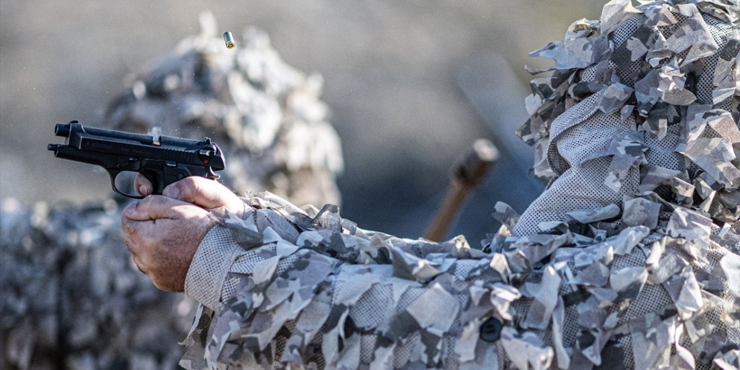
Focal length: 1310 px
[INFO] the black semi-automatic pistol at (139, 155) depth from viewpoint: 1.48 m
[INFO] approx. length of the black semi-automatic pistol at (139, 155): 0.20 m
